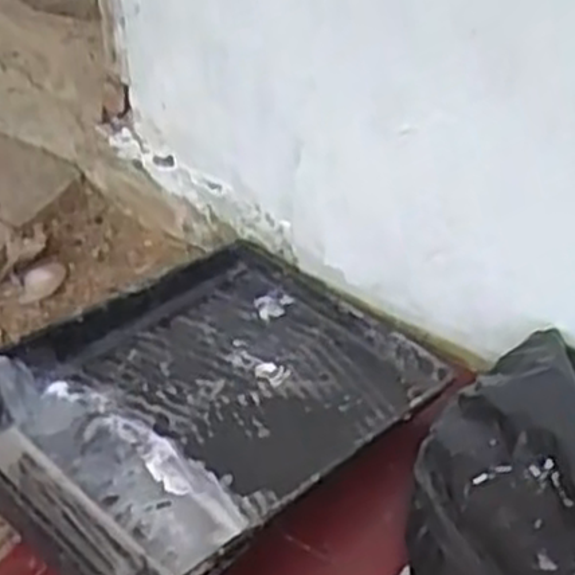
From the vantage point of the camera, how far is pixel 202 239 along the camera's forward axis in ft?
3.407

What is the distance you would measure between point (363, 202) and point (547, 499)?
0.329 m

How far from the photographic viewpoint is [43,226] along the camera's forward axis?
103.7 cm

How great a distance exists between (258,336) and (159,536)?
0.759ft

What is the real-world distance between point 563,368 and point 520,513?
0.133 metres

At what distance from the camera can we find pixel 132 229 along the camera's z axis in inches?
43.27

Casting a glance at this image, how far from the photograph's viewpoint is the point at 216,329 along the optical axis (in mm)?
947

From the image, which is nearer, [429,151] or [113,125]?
[429,151]

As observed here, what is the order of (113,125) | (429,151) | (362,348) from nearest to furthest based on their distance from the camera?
(429,151)
(362,348)
(113,125)

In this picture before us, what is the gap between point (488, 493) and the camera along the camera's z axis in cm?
70.3

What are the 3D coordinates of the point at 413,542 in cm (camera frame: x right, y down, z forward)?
(8.8, 17.8, 68.5)

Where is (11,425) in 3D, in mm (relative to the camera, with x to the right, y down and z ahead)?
(-236, 118, 862)

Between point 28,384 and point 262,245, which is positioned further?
point 262,245

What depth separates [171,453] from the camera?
2.693ft

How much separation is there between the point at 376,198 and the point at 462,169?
9.6 centimetres

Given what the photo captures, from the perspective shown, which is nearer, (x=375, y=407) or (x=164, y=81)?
(x=375, y=407)

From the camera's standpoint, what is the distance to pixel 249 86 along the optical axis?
89.9 cm

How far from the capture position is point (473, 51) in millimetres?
732

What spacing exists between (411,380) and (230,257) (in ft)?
0.763

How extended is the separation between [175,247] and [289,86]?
26.0 centimetres

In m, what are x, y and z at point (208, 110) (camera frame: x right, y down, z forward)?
(-0.073, -0.166, 0.943)

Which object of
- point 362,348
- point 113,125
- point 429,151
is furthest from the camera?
point 113,125

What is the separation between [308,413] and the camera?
85.5 cm
